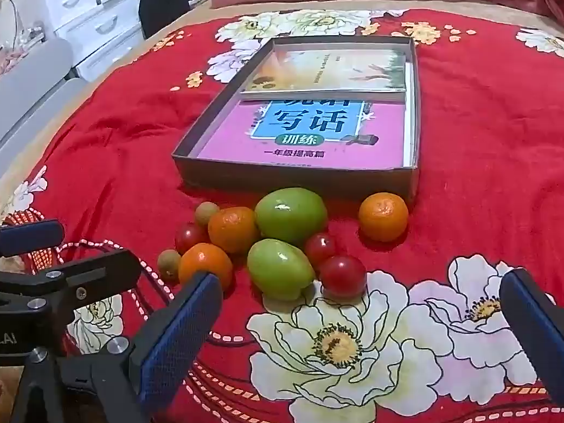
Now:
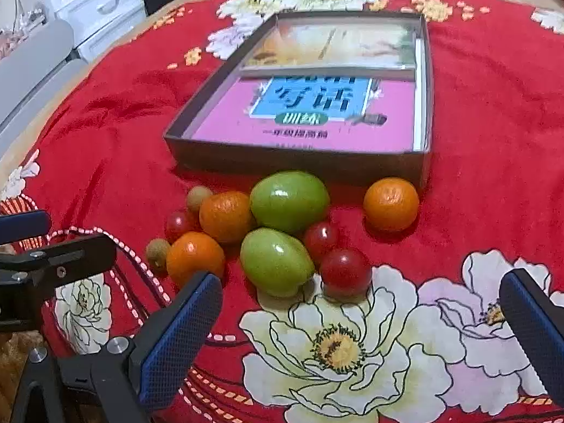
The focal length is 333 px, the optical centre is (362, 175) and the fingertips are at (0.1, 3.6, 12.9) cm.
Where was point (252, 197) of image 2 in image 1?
[257, 211]
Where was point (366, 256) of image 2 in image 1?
[361, 262]
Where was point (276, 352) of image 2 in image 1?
[281, 350]
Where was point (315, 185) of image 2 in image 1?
[314, 200]
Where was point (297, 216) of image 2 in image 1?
[299, 228]
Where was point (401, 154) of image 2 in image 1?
[391, 171]
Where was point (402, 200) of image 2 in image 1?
[393, 212]
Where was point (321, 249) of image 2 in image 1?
[320, 256]
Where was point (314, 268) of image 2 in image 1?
[315, 274]
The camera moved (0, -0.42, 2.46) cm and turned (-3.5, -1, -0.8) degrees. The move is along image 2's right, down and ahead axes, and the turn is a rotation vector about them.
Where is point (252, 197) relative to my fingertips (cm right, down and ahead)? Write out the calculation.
Same point in image 1: (257, 211)
Lens distortion: small
Corrected for the turn = (257, 211) rotated by (3.5, 1, 0.8) degrees = (263, 189)
Disparity in x = 263 - 252 = 11 px
Pixels from centre = 263 - 362 = -99 px
Depth = (focal length * move right - pixels from centre * move ahead) / disparity = (333 * 0 - (-99) * 2.46) / 11 = (0 - (-243.54)) / 11 = 243.54 / 11 = 22.1 cm
Right of the camera: about -7.6 cm
Down from the camera: about 1.5 cm
Offset = (right, down, depth) - fingertips = (-7.6, 1.5, 22.1) - (0.1, 3.6, 12.9) = (-7.7, -2.1, 9.2) cm
Is that point where the fingertips would close? no
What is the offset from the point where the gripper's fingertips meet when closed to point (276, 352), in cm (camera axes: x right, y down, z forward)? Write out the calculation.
Same point in image 1: (281, 350)
Lens distortion: significant, but it mostly cancels in the depth
Corrected for the turn = (281, 350) rotated by (3.5, 1, 0.8) degrees = (287, 323)
Disparity in y = 323 - 352 = -29 px
Pixels from centre = 323 - 175 = 148 px
Depth = (focal length * move down - pixels from centre * move ahead) / disparity = (333 * (-0.42) - 148 * 2.46) / (-29) = (-139.86 - 364.08) / (-29) = -503.94 / (-29) = 17.4 cm
Right of the camera: about -5.1 cm
Down from the camera: about 10.5 cm
Offset = (right, down, depth) - fingertips = (-5.1, 10.5, 17.4) - (0.1, 3.6, 12.9) = (-5.2, 6.9, 4.5) cm
Is that point where the fingertips would close? no
